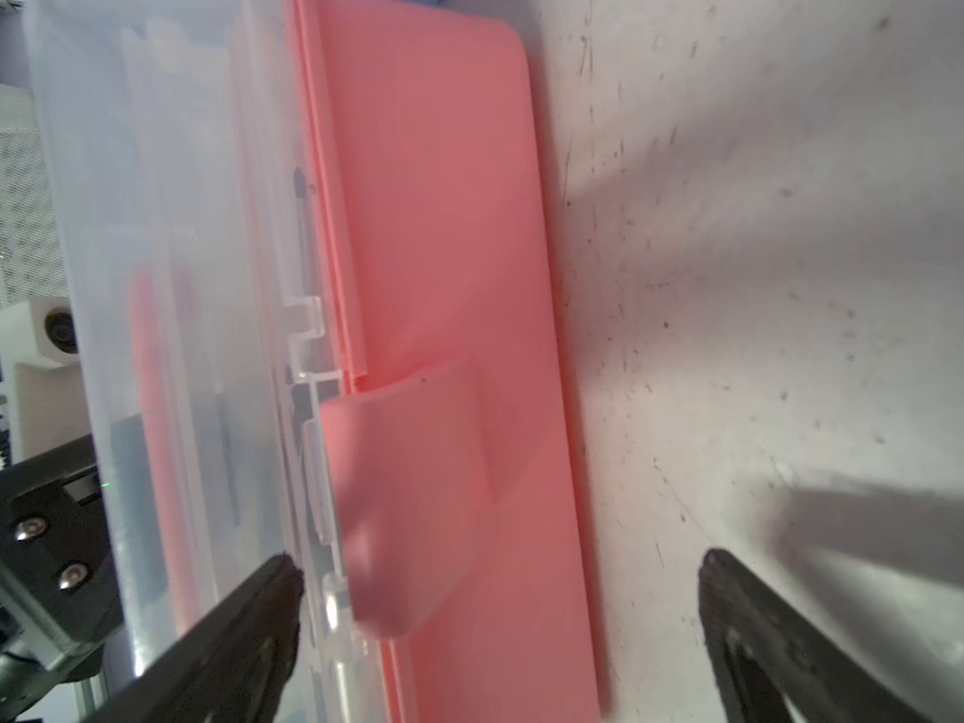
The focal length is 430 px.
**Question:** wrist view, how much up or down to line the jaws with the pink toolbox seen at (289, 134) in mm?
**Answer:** up by 81 millimeters

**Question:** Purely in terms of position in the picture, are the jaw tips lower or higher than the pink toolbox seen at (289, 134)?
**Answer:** lower

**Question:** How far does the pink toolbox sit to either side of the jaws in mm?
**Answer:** left by 49 millimeters

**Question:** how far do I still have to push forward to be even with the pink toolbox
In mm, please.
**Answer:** 47 millimeters

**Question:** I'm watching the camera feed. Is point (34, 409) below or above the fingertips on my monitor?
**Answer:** above

